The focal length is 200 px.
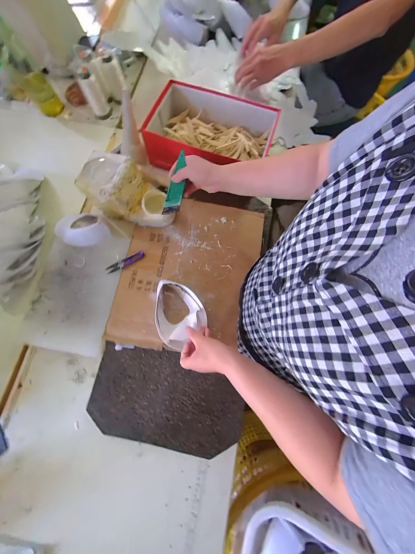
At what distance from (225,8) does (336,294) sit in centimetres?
100.4

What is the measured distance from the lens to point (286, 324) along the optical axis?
0.24 meters

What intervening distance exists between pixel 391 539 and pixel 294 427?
0.381 feet

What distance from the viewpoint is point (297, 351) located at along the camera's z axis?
218mm

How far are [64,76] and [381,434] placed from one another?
109.6cm

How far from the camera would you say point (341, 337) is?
183mm

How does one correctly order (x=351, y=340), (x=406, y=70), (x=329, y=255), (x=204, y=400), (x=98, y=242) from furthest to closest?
(x=406, y=70)
(x=98, y=242)
(x=204, y=400)
(x=329, y=255)
(x=351, y=340)

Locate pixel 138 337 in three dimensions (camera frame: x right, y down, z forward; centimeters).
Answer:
(-16.1, 14.1, 45.9)

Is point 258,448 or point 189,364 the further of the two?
point 258,448

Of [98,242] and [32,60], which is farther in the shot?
[32,60]

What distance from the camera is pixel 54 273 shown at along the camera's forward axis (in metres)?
0.49

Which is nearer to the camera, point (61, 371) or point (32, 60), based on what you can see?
point (61, 371)

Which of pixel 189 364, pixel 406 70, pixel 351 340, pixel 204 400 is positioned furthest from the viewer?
pixel 406 70

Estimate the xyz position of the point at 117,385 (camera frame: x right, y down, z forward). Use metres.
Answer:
(-0.204, 0.246, 0.447)

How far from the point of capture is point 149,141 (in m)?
0.52

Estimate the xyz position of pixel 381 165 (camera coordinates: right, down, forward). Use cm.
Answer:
(16.4, -10.6, 18.6)

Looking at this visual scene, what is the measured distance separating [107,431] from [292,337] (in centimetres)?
44.9

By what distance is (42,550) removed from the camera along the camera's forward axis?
393mm

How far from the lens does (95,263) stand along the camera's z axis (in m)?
0.50

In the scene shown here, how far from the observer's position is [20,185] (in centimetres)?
51.4

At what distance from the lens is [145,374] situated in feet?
1.49

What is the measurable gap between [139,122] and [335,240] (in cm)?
85.2

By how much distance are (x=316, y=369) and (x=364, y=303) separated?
79mm
